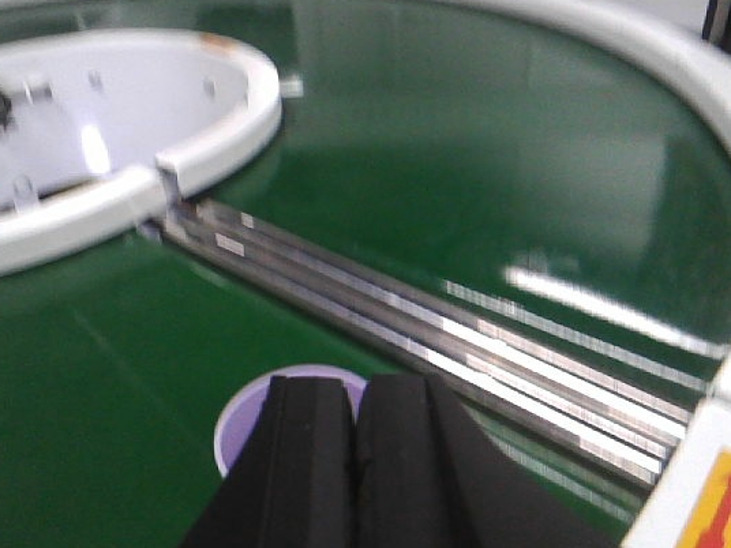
Out of the spot at (663, 371) and the spot at (576, 102), the one further from the camera is the spot at (576, 102).
Relative to the camera, the spot at (79, 157) sits at a depth of 1077 millimetres.
The spot at (574, 353) sits 470 millimetres from the camera.
